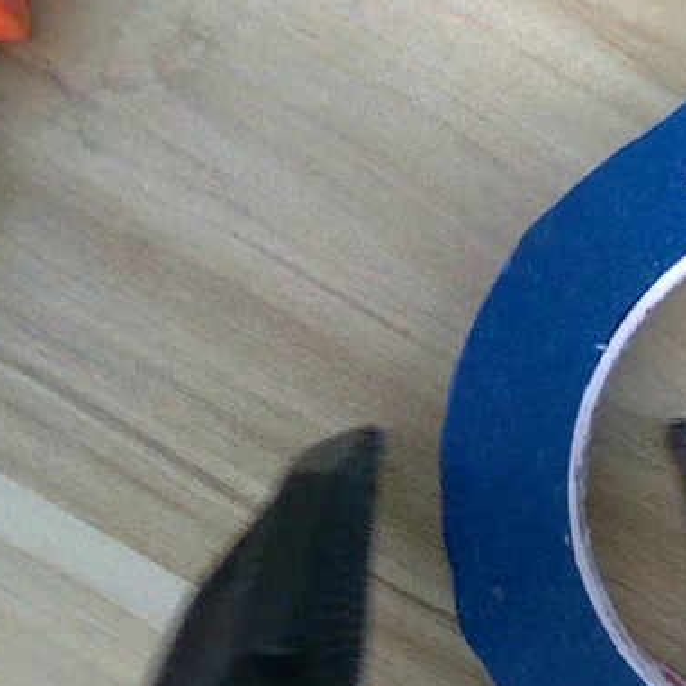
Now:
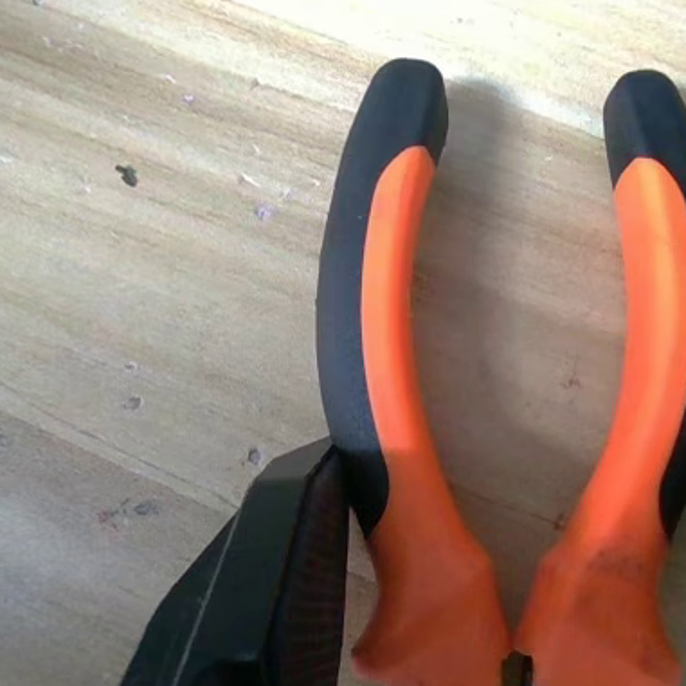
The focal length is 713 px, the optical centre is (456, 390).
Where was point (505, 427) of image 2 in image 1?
out of view
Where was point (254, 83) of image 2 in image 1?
out of view
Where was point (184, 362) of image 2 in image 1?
out of view
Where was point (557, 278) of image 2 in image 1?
out of view
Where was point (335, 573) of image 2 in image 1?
on the gripper
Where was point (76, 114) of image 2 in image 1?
out of view
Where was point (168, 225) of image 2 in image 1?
out of view
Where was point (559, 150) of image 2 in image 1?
out of view
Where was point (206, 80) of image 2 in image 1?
out of view
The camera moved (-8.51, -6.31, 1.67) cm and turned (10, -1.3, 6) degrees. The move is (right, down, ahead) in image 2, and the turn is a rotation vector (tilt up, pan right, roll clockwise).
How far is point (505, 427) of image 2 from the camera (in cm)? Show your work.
Match in image 1: out of view, so can't triangulate
Estimated depth ≈ 11.0 cm
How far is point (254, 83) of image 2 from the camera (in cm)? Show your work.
Match in image 1: out of view, so can't triangulate
Estimated depth ≈ 12.2 cm
